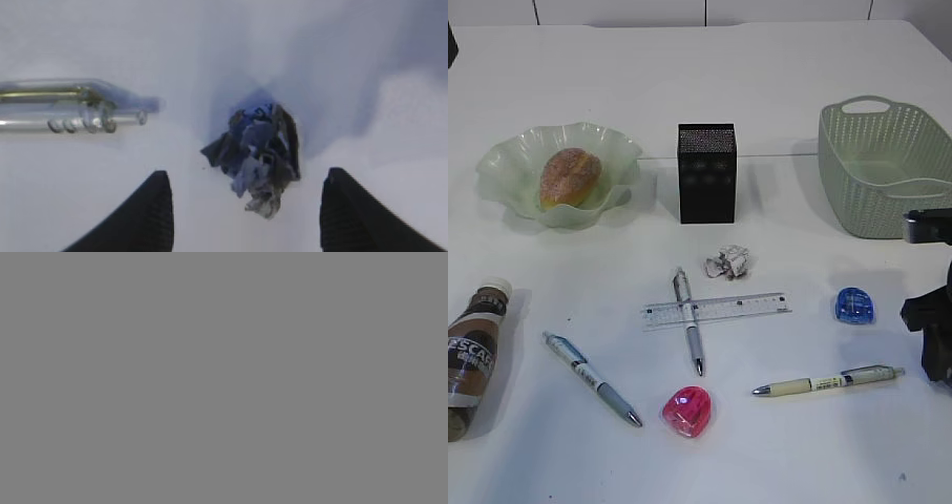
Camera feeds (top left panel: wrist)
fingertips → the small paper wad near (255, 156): 0.008 meters.
